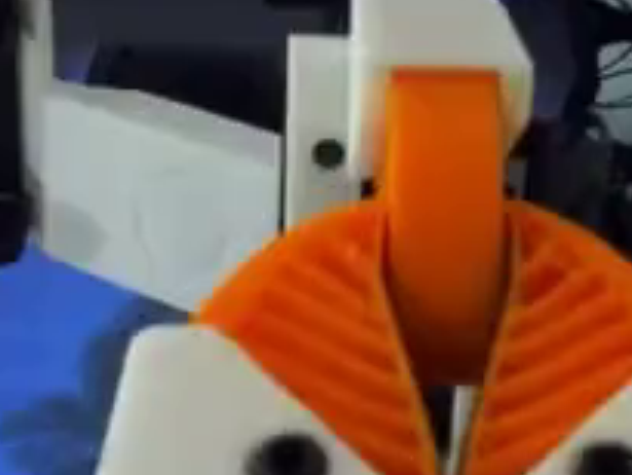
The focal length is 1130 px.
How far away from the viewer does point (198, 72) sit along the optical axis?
1.207ft

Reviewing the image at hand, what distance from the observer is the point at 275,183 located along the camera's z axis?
1.006ft

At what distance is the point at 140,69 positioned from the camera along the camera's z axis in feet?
1.200

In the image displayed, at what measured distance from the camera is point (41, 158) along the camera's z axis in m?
0.351

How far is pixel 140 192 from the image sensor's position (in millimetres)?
332

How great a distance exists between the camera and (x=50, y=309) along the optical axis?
2773 mm

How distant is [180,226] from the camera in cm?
32.7
